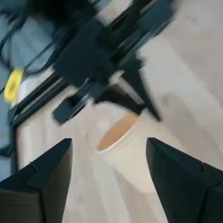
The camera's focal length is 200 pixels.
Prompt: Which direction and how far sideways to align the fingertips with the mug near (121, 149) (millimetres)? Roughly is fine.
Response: 21 right

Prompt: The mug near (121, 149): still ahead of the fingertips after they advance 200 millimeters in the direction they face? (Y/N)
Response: N

